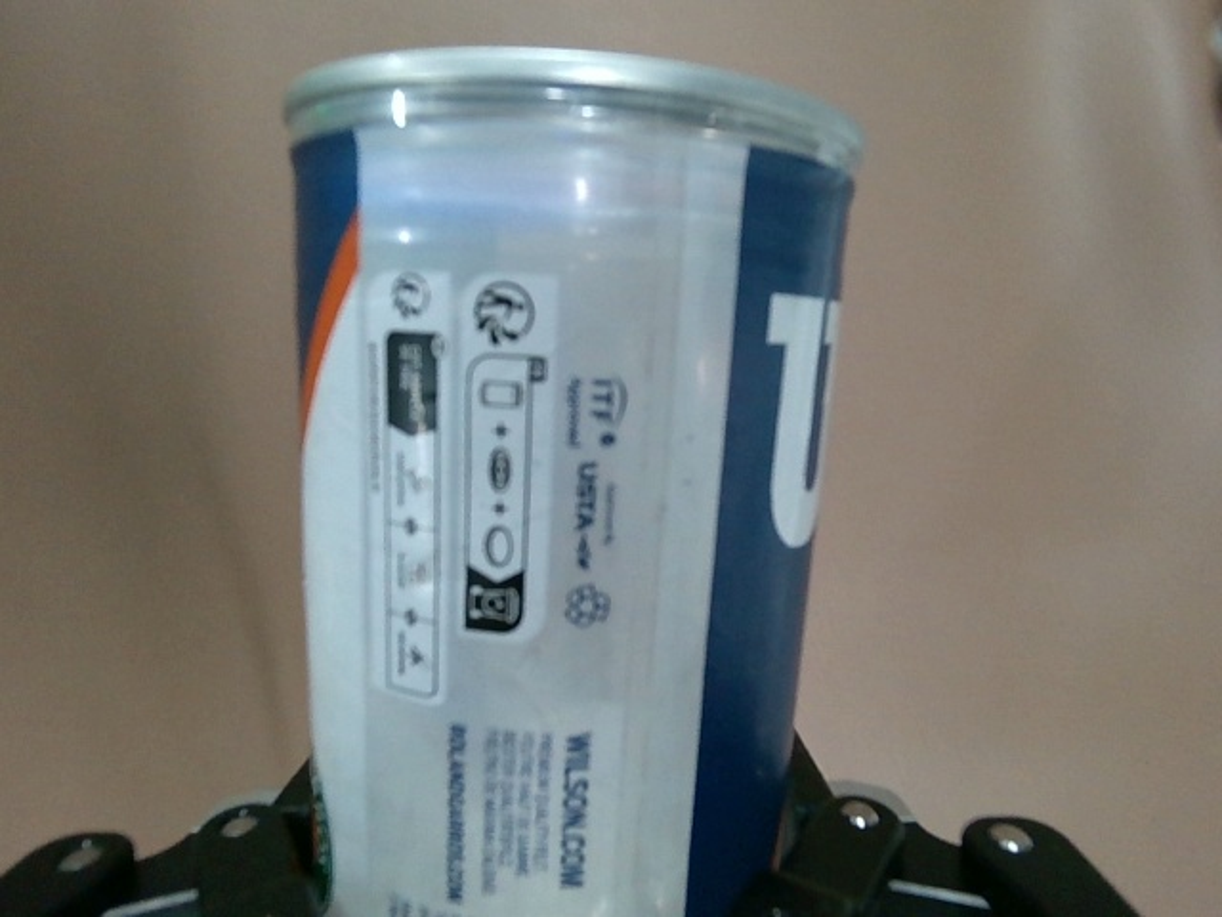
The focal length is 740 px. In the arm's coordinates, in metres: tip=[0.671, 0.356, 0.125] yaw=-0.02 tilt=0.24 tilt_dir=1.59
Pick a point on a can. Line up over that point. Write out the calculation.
Can: at (552, 476)
Spot straight below the gripper: (567, 730)
Error right in the image ≈ 0.004 m
Error up in the image ≈ 0.048 m
Image right, in the arm's axes = (cos(yaw), sin(yaw)) = (cos(-0.02), sin(-0.02)) = (1.000, -0.020)
Image up, in the arm's axes = (-sin(yaw), cos(yaw)) = (0.020, 1.000)
Move = error right × image right + error up × image up = 0.004 × (1.000, -0.020) + 0.048 × (0.020, 1.000) = (0.005, 0.048) m
Target = tip + move = (0.671, 0.356) + (0.005, 0.048) = (0.676, 0.404) m
Length of the move = √(0.005² + 0.048²) = 0.048 m
Lined up before the move (within 0.02 m)? 0.048 ≥ 0.02, so no
